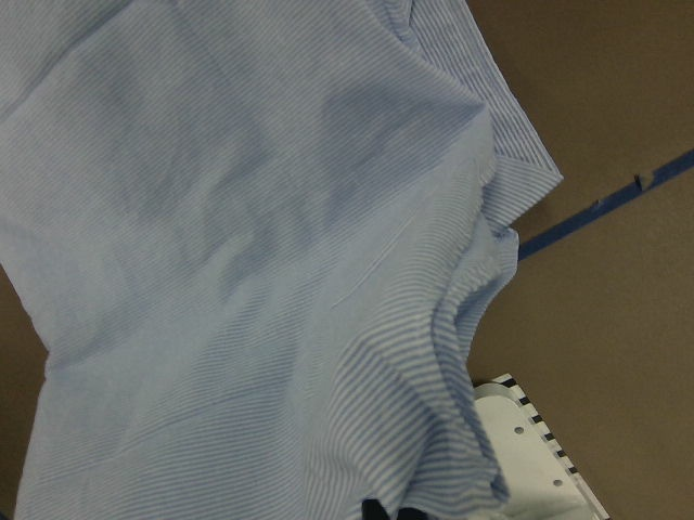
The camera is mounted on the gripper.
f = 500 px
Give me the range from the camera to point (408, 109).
~29.5 centimeters.
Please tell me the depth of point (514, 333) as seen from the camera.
~36.0 centimeters.
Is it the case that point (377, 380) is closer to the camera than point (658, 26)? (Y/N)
Y.
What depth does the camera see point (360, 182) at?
~30.6 centimeters.
